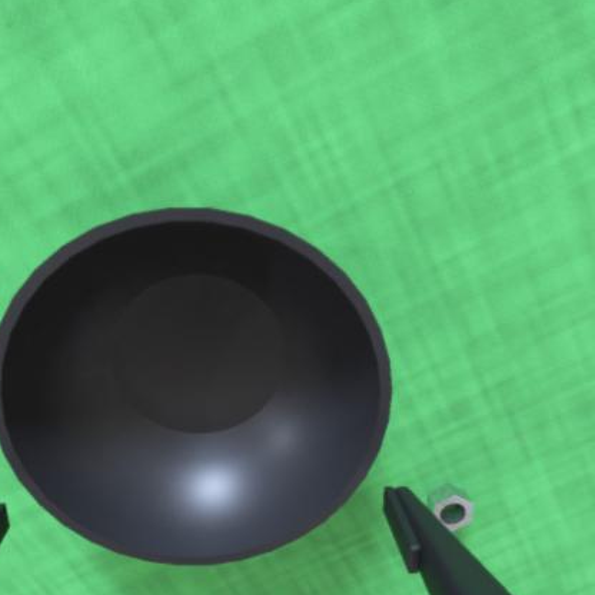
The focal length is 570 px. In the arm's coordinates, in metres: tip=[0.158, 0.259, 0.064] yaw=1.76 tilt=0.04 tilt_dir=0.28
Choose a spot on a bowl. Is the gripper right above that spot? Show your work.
Bowl: pixel (189, 386)
Going straight down, the gripper lands at: (203, 419)
Gap right in the image ≈ -0.004 m
Gap up in the image ≈ 0.011 m
Image right, in the arm's axes = (cos(yaw), sin(yaw)) = (cos(1.76), sin(1.76)) = (-0.188, 0.982)
Image up, in the arm's axes = (-sin(yaw), cos(yaw)) = (-0.982, -0.188)
Move = gap right × image right + gap up × image up = -0.004 × (-0.188, 0.982) + 0.011 × (-0.982, -0.188) = (-0.010, -0.006) m
New position = tip + move = (0.158, 0.259) + (-0.010, -0.006) = (0.148, 0.253) m
Length of the move = √((-0.010)² + (-0.006)²) = 0.012 m
Lined up (within 0.02 m)? 0.012 < 0.02, so yes
